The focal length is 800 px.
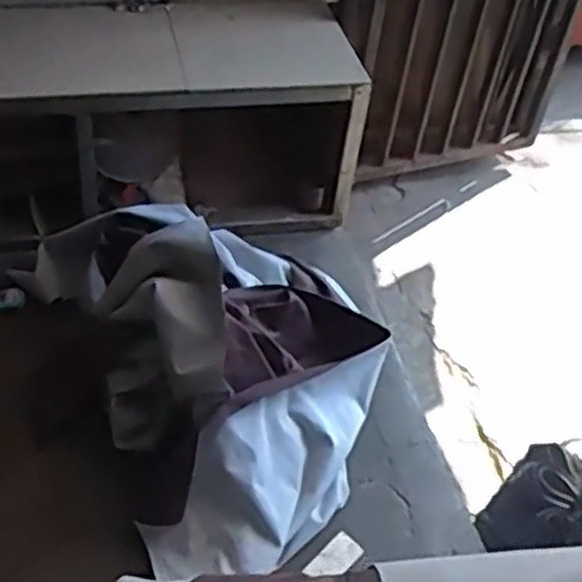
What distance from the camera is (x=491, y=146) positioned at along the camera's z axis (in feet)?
7.769

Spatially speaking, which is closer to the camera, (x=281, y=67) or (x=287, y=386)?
(x=287, y=386)

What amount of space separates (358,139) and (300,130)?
149 millimetres

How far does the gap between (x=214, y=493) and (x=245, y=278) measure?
0.435 m

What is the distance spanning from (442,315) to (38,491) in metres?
1.063

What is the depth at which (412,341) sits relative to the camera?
1907 millimetres

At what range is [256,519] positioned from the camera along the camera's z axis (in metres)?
1.273

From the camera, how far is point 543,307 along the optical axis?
2.117 meters

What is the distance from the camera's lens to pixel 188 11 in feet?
5.943

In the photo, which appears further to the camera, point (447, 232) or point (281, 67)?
point (447, 232)

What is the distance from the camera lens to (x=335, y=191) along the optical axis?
190.7 centimetres

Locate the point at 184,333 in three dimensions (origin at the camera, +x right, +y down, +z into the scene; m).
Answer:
(-0.170, 0.067, 1.261)

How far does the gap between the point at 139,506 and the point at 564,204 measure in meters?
1.649

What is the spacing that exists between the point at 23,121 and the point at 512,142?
1.498m

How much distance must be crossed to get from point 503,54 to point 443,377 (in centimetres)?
93.5

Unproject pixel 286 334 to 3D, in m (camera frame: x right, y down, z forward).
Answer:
(-0.010, 0.080, 1.484)

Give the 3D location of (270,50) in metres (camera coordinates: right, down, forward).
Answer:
(-0.045, -0.512, 1.690)

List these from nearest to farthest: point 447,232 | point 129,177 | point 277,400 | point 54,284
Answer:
1. point 277,400
2. point 54,284
3. point 129,177
4. point 447,232

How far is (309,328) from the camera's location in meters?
1.480

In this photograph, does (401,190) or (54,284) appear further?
(401,190)

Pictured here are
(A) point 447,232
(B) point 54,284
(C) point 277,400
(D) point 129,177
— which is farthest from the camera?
(A) point 447,232

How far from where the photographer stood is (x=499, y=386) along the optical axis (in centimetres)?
184.6

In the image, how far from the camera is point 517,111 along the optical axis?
2.350 m
